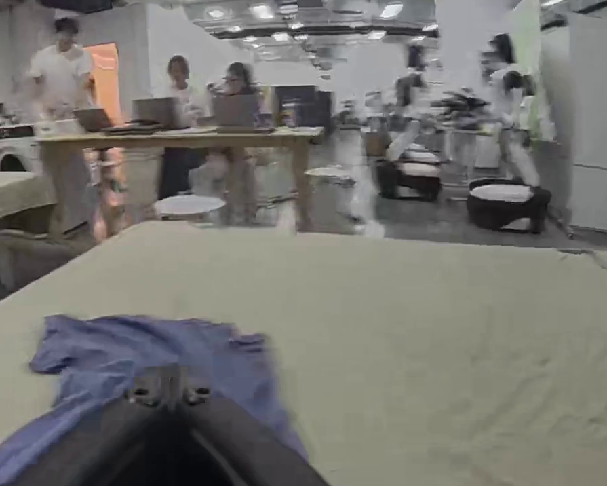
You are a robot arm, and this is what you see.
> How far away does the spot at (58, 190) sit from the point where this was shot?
212 centimeters
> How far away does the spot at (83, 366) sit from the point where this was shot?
50 centimeters
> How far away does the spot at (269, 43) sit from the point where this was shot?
803 centimeters
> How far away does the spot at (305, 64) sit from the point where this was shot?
815 centimeters
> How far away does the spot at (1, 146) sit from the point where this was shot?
199 centimeters
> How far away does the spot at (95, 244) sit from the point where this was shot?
233 centimeters
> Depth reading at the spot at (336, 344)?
68 centimeters
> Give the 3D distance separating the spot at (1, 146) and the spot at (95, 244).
99 centimeters
